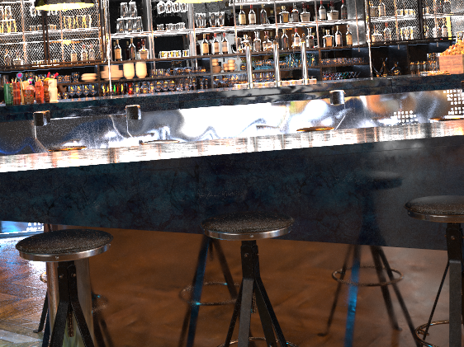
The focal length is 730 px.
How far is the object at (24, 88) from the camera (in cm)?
692.5
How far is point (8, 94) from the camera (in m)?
6.642
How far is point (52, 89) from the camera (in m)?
6.699
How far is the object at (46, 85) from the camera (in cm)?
686.0
